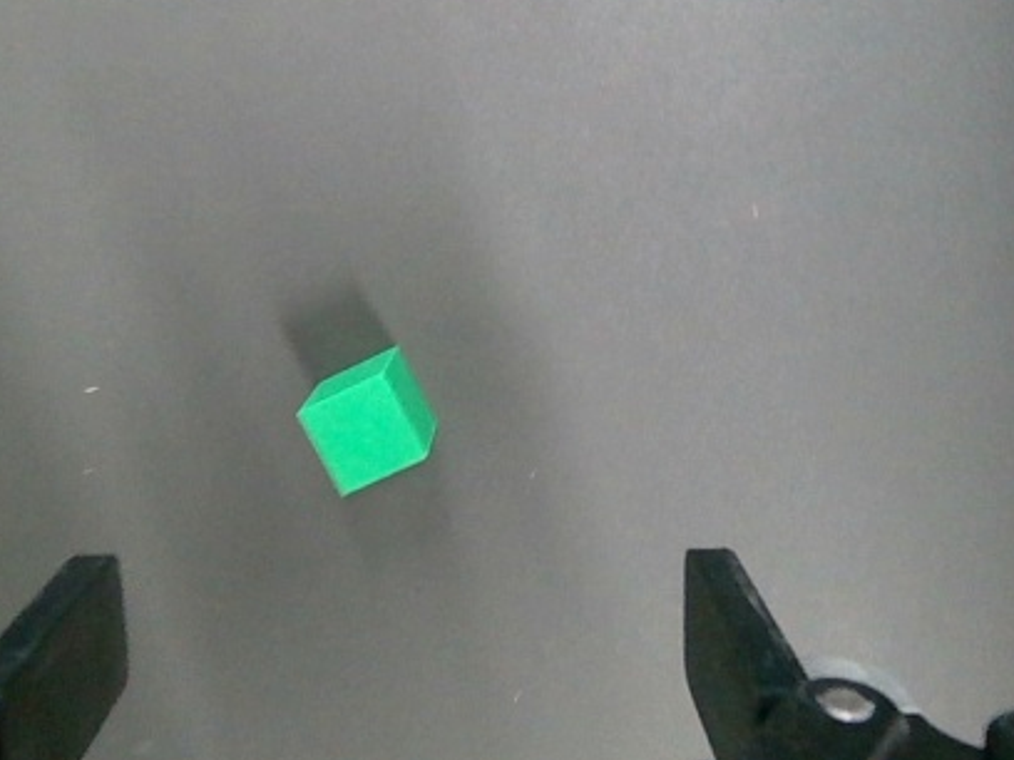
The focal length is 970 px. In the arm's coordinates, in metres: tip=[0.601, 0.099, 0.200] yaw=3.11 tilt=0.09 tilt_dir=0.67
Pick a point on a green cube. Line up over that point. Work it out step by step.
Green cube: pixel (369, 420)
Going straight down, the gripper lands at: (476, 338)
Offset right in the image ≈ -0.036 m
Offset up in the image ≈ -0.022 m
Image right, in the arm's axes = (cos(yaw), sin(yaw)) = (cos(3.11), sin(3.11)) = (-1.000, 0.032)
Image up, in the arm's axes = (-sin(yaw), cos(yaw)) = (-0.032, -1.000)
Move = offset right · image right + offset up · image up = -0.036 · (-1.000, 0.032) + (-0.022) · (-0.032, -1.000) = (0.037, 0.021) m
Goal = tip + move = (0.601, 0.099) + (0.037, 0.021) = (0.638, 0.120) m
Distance to move = √(0.037² + 0.021²) = 0.043 m
Lined up before the move (within 0.02 m)? 0.043 ≥ 0.02, so no
